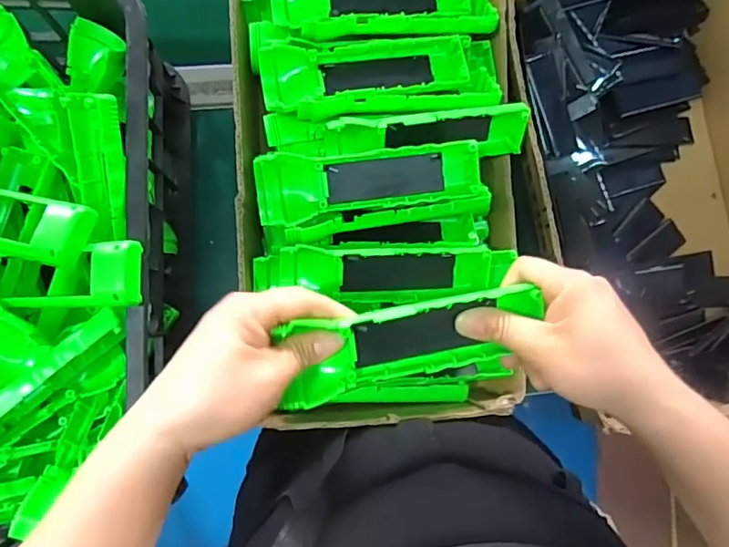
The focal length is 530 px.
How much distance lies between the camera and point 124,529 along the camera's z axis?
0.251 m

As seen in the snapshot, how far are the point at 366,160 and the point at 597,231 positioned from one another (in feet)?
0.827

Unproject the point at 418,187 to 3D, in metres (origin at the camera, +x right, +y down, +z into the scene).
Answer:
(0.042, -0.066, 0.409)

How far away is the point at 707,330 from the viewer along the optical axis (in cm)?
49.9

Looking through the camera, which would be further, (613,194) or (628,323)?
(613,194)

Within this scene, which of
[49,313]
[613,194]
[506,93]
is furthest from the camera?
[613,194]

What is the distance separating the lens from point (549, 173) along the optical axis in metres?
0.497

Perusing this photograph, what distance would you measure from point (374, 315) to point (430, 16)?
10.41 inches

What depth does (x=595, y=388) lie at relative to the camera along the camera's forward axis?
28.3 cm

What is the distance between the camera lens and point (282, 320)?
0.958ft

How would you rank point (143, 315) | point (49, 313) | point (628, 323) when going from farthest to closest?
point (49, 313) > point (143, 315) > point (628, 323)

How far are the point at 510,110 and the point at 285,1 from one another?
201 mm

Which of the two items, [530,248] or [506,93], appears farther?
[530,248]

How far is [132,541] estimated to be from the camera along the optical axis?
25.7 cm

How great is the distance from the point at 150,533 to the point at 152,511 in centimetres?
1.4

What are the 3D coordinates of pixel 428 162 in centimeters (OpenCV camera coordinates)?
(4.9, -8.5, 40.8)

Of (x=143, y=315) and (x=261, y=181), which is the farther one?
(x=261, y=181)

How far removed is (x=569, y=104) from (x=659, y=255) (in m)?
0.170

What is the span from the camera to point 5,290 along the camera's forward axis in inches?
14.90

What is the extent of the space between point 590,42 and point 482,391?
33.8 centimetres

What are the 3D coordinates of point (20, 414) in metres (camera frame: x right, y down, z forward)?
(-0.249, 0.102, 0.383)

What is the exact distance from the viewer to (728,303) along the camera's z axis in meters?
0.520

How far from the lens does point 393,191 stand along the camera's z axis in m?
0.407
